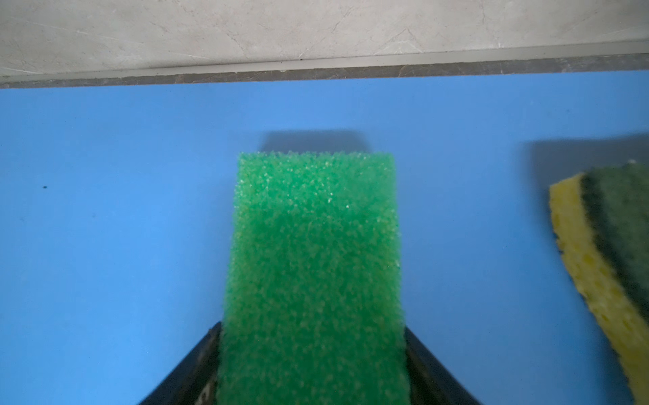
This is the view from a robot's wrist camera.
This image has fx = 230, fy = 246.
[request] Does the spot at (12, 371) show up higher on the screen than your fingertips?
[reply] No
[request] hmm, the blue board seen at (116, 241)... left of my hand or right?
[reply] Left
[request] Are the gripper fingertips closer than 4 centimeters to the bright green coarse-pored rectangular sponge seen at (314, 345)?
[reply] Yes
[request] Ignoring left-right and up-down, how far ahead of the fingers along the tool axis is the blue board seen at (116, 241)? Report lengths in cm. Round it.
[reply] Approx. 3 centimeters
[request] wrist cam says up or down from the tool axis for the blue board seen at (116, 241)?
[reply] Up
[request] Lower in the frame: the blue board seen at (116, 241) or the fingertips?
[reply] The fingertips
